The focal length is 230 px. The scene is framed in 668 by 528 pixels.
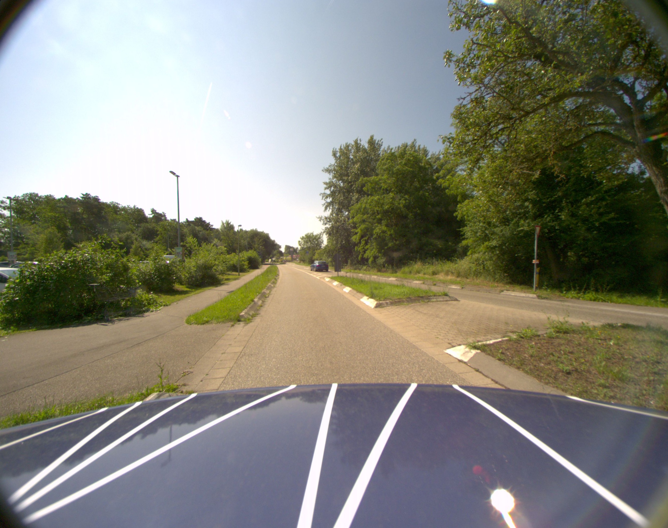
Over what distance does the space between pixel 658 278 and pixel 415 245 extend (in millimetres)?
15490

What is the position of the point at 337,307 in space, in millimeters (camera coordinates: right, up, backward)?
(95, -1455, -8256)

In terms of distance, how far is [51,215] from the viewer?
62.2 metres

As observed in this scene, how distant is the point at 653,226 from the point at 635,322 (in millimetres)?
6313

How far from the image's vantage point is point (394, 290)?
10.4 meters

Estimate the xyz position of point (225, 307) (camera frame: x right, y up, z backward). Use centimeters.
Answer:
(-394, -147, -844)

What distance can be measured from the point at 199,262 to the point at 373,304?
14.8 meters

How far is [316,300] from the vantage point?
32.2 ft

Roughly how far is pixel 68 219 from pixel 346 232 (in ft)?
266

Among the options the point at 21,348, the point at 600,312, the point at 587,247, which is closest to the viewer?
the point at 21,348

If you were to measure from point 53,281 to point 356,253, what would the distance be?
32.4 metres

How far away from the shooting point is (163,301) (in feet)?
39.3

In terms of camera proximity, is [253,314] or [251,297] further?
[251,297]

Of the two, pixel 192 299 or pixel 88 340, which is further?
pixel 192 299

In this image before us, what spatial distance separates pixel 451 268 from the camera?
750 inches

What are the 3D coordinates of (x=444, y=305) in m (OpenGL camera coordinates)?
(3.74, -1.33, -8.06)

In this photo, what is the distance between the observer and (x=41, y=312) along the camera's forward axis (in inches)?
262

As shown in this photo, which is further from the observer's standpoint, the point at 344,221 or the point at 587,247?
the point at 344,221

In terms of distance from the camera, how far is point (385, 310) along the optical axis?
742 cm

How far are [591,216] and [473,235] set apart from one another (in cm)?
443

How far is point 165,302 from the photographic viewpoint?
38.7 feet

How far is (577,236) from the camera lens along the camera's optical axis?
389 inches

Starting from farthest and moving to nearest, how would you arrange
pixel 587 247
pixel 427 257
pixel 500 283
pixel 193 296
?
pixel 427 257
pixel 500 283
pixel 193 296
pixel 587 247
